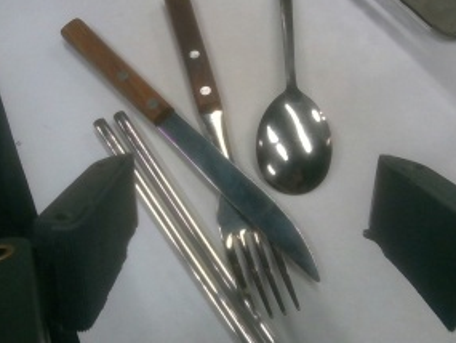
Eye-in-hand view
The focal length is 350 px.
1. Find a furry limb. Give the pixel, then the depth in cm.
I can't spot any furry limb.
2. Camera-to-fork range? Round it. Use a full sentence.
The estimated depth of the fork from the camera is 19 centimetres.
